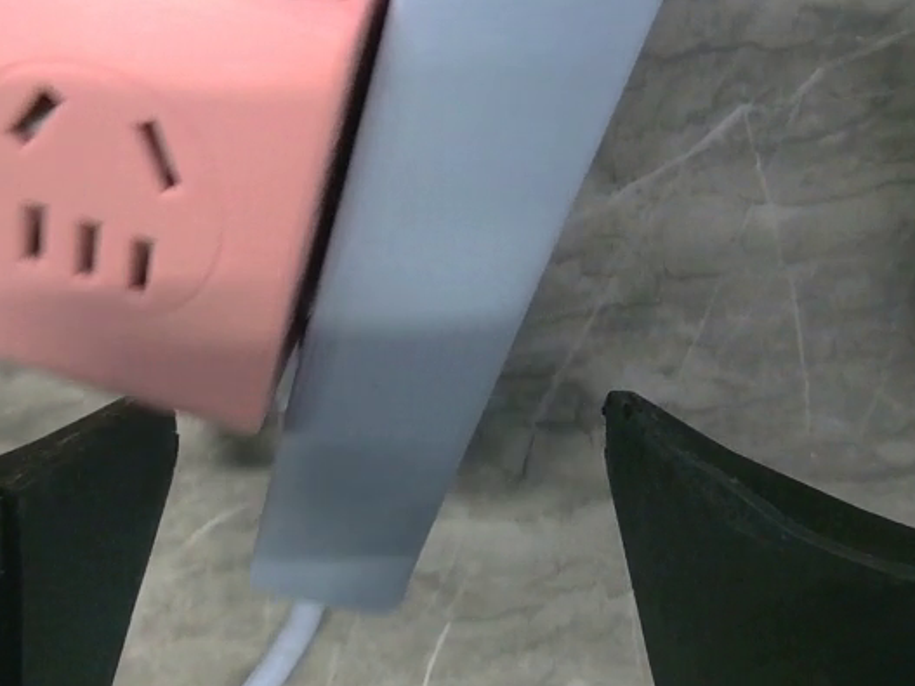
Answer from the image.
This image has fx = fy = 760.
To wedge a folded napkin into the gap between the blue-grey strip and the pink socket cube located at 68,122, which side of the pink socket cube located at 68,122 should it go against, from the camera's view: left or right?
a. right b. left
a.
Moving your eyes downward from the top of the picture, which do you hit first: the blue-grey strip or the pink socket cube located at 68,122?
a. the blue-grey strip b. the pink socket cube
b.
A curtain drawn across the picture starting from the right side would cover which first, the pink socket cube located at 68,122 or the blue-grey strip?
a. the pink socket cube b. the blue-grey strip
b.
